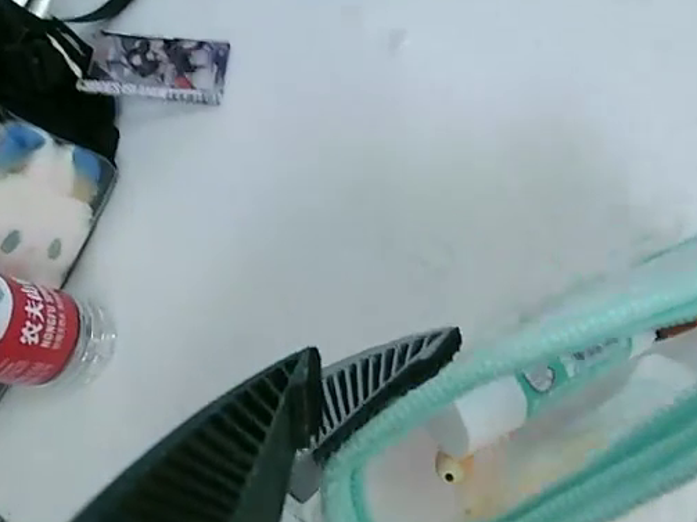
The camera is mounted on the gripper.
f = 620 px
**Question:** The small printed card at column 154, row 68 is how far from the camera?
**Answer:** roughly 44.1cm

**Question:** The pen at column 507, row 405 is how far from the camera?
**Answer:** roughly 16.8cm

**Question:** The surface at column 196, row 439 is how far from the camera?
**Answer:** roughly 10.5cm

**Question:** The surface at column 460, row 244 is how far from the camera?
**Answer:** roughly 33.1cm

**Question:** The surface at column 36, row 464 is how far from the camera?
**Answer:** roughly 41.9cm

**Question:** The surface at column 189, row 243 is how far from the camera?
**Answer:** roughly 41.4cm

